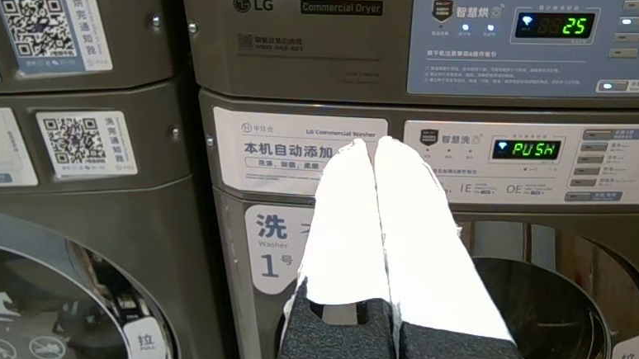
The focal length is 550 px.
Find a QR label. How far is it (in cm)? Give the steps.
Position in the image: (85, 136)
Edge pixels: (46, 145), (130, 142)
Apparent size = √((130 − 46)² + (145 − 142)²) = 84 px
True size ≈ 9.5 cm
Depth = focal length × true size ÷ apparent size = 550 × 9.5 ÷ 84 = 62.2 cm
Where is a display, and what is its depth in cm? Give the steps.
Position in the image: (537, 25)
Edge pixels: (517, 25), (593, 25)
Apparent size = 593 − 517 = 76 px
True size ≈ 7.0 cm
Depth = focal length × true size ÷ apparent size = 550 × 7.0 ÷ 76 = 50.7 cm
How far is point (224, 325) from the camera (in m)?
0.866
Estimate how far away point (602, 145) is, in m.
0.575
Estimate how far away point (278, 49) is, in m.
0.537
